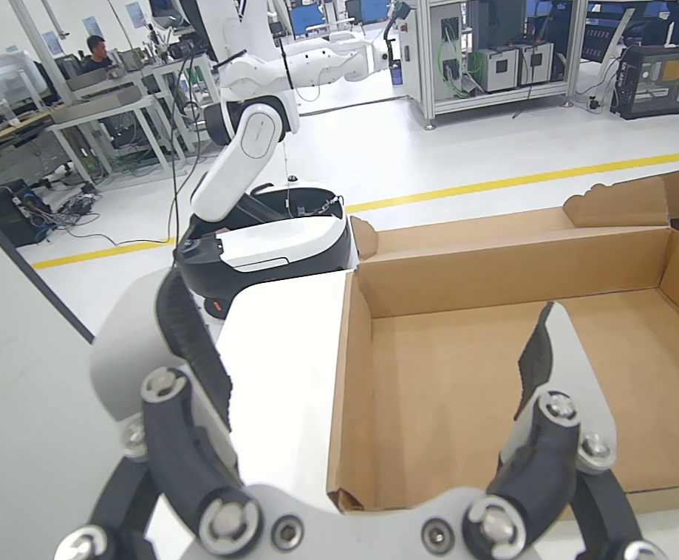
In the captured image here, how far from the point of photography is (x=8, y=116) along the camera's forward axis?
9.248ft

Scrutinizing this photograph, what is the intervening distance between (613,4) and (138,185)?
150.46 inches

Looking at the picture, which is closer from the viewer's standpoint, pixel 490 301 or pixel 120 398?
pixel 120 398

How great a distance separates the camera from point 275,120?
1.21m

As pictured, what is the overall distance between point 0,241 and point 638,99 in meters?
3.33

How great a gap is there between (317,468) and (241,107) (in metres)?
1.21

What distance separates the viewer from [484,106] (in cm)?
290.0

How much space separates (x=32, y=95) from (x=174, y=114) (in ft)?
3.79

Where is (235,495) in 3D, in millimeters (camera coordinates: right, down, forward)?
(-19, 40, 64)

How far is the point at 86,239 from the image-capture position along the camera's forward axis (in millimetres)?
2514

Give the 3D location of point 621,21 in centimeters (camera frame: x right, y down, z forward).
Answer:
(197.3, -182.7, 224.6)

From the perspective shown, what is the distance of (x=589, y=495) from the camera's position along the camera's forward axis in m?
0.07

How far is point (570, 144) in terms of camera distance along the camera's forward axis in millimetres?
2157

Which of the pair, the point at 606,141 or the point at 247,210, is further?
the point at 606,141

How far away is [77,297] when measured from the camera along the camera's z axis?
1.98 metres

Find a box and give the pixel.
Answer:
[640, 374]

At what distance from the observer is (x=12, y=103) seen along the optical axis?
9.444 feet

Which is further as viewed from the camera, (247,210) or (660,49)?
(660,49)
